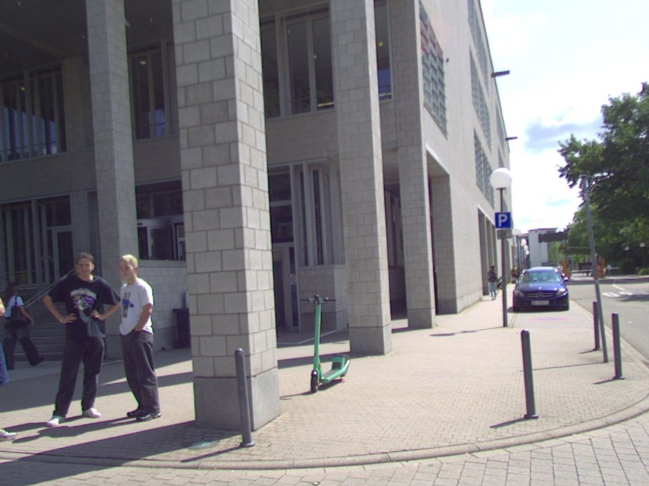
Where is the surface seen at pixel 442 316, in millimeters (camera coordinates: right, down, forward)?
(3806, 2338, 19677)

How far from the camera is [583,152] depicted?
190ft

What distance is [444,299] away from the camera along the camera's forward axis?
21.3 metres

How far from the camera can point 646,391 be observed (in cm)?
677

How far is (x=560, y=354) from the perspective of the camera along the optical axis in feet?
32.9

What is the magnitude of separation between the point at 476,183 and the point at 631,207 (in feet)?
98.5

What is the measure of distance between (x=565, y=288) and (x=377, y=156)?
486 inches

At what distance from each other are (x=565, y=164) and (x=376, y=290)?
55.4m

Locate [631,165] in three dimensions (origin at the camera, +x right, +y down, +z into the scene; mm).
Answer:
(31384, -7623, 63739)

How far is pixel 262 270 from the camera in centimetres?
607

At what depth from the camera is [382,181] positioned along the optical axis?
1147cm

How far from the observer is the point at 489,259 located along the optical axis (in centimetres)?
4168

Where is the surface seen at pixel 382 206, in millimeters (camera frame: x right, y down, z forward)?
(1071, -640, 11342)

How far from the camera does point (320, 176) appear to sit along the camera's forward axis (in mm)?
17723

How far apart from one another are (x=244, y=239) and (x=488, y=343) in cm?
762

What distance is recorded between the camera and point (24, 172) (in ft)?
66.8

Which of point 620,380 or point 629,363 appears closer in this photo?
point 620,380

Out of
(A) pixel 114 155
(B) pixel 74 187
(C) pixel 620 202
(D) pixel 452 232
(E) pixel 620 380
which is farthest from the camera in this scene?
(C) pixel 620 202

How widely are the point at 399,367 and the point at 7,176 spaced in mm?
17030

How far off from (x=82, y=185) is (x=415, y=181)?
35.2ft

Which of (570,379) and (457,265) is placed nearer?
(570,379)

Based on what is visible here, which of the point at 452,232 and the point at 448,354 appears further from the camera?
the point at 452,232

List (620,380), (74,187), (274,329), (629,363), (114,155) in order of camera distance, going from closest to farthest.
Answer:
(274,329)
(620,380)
(629,363)
(114,155)
(74,187)
